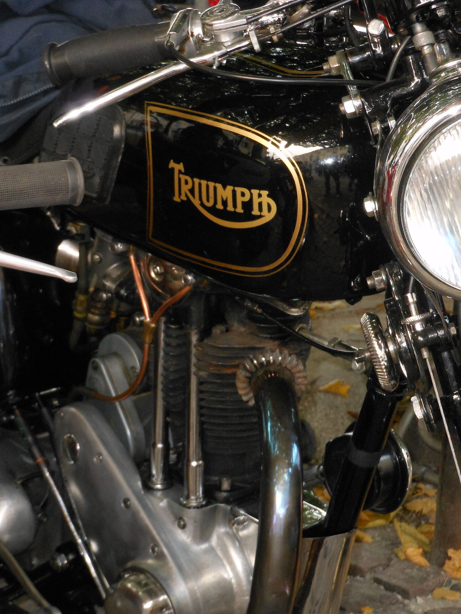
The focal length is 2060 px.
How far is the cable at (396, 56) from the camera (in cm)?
194.0
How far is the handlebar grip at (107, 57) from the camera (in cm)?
200.0
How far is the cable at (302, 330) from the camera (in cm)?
210.0
